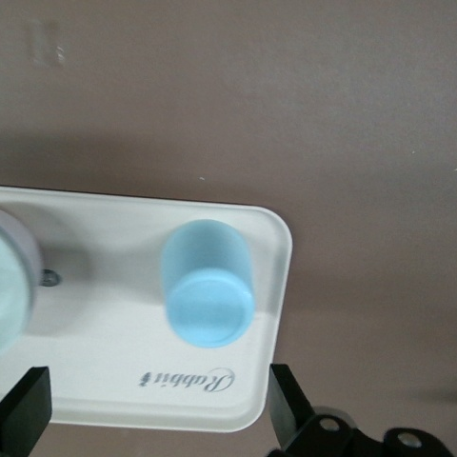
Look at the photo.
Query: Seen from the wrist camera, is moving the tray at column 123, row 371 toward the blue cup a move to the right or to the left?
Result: right
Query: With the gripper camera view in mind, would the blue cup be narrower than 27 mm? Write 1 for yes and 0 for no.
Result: 0
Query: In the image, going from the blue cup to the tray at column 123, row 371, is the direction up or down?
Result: down
